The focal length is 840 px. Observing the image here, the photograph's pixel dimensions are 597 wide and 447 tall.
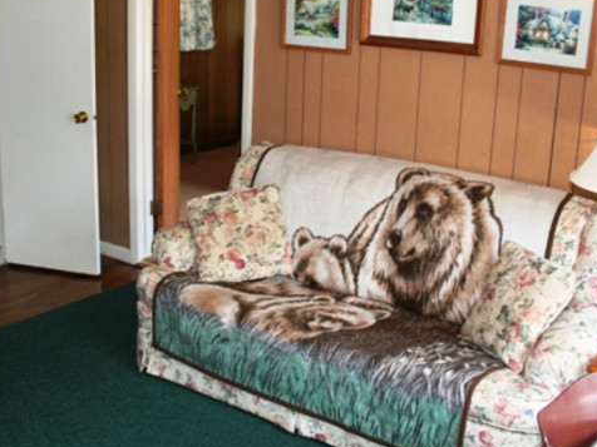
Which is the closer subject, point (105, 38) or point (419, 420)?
point (419, 420)

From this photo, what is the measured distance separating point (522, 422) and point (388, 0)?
82.2 inches

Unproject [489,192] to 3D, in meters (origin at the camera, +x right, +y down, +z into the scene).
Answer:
(0.79, -0.13, 3.51)

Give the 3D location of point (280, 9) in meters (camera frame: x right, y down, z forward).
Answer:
(-0.09, -1.12, 4.33)

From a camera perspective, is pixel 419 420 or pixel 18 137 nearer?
pixel 419 420

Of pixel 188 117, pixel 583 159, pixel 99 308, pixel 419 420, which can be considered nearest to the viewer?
pixel 419 420

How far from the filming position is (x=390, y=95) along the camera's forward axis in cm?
403

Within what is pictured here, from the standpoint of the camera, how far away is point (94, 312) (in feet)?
14.6

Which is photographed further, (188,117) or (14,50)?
(188,117)

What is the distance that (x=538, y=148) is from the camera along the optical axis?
12.0ft

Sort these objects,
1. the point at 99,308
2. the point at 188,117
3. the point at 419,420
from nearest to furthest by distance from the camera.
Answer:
the point at 419,420 < the point at 99,308 < the point at 188,117

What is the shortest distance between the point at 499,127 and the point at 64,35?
2471 mm

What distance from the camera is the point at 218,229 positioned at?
3751 millimetres

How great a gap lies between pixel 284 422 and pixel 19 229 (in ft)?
8.14

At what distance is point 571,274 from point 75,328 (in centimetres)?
243

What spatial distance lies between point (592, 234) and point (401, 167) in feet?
2.95

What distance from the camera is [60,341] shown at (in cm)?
407

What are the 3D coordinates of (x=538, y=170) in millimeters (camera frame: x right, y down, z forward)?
(1042, -230, 3680)

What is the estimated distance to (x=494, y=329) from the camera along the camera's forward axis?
10.00 ft

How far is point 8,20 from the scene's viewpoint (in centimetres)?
476

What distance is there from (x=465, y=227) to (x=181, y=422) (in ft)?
4.59

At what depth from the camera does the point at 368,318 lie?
134 inches

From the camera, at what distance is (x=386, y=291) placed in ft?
11.8
